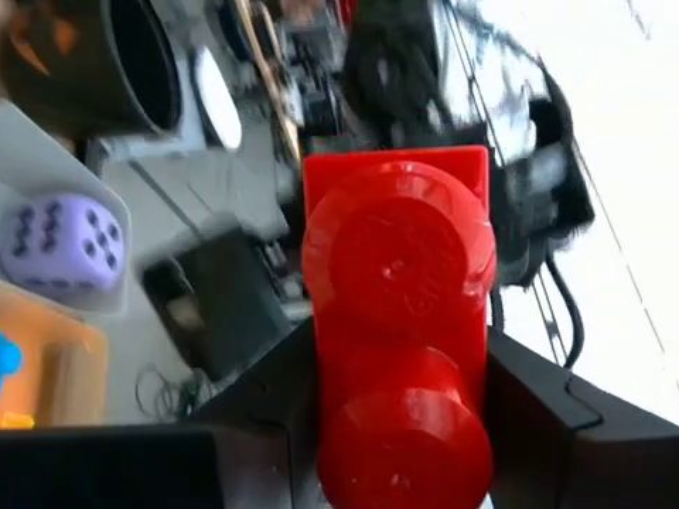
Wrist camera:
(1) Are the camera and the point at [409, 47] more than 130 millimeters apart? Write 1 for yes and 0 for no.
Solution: 1
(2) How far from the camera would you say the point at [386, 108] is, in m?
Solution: Roughly 0.249 meters from the viewpoint.
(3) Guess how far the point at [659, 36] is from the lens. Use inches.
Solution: 111.6 inches.
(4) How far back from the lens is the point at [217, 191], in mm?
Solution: Looks like 3535 millimeters.
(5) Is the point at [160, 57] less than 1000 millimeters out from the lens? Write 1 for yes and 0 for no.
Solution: 1
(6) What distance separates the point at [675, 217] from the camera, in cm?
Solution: Maybe 270.0 centimeters.
